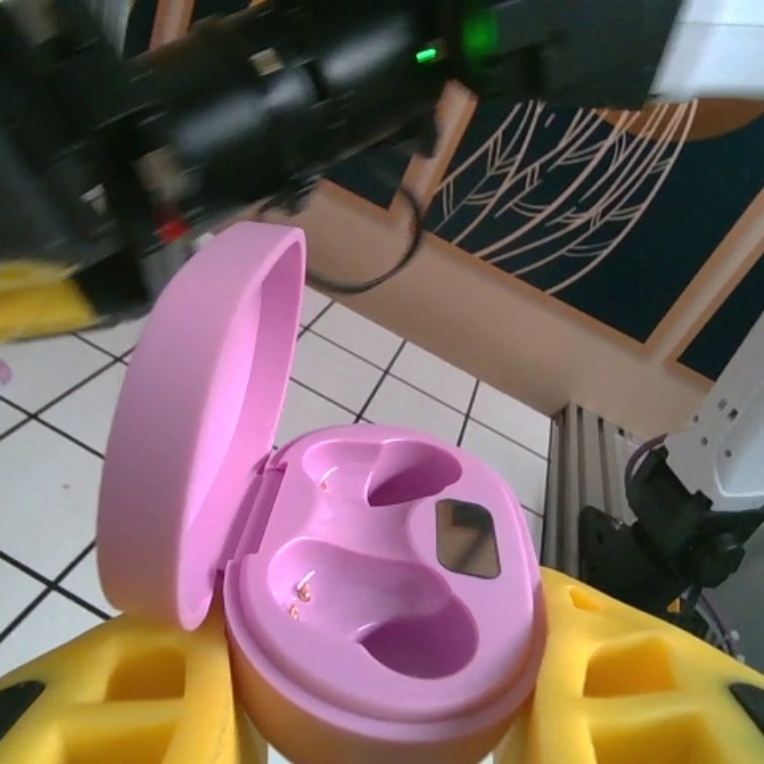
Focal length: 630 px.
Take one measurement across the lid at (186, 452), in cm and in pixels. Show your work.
Real span: about 4.9 cm
Endpoints: (141, 615), (250, 223)
Span in pixels = sqrt((250 - 141)^2 + (615 - 223)^2) = 407 px
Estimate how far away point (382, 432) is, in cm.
10.5
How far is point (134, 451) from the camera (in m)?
0.061
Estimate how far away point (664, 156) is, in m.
0.663
